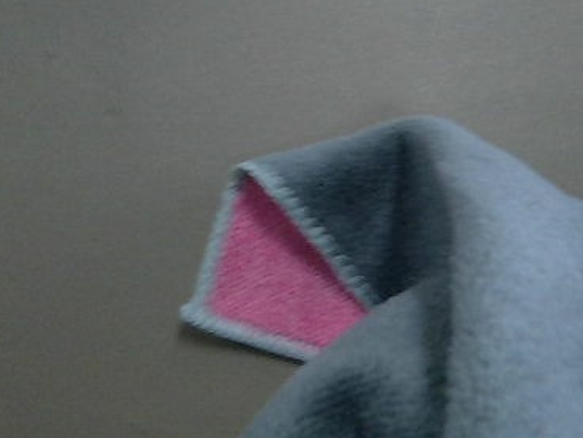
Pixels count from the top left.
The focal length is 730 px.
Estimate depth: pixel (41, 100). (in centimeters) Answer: Roughly 24.8 centimeters
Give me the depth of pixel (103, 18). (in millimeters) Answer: Roughly 252 millimeters
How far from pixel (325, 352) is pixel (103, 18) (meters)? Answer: Roughly 0.135 meters
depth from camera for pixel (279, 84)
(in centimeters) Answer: Roughly 24.9 centimeters
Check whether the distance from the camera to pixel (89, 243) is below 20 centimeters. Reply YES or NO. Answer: NO
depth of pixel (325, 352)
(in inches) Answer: Roughly 8.1 inches
